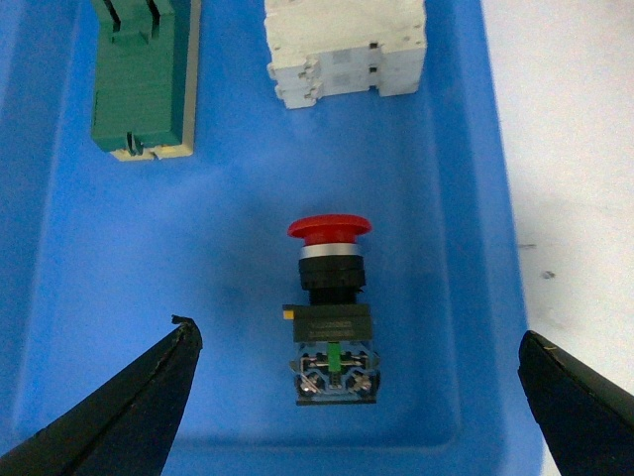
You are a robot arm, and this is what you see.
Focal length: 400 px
Operator: With the photo rotated by two full turns, is the green-and-cream block near [144, 78] to the right or left of the white blocky component near [347, 50]?
1: left
2: right
Robot: 1
Operator: In image pixel coordinates, with x growing rightward, does the green-and-cream block near [144, 78] have a smaller x value than the white blocky component near [347, 50]?
1: yes
2: no
Robot: 1
Operator: Suppose the blue tray near [99, 278] gets bumped rightward in the photo. Does that move it toward the centre?
1: no
2: yes
Robot: 2
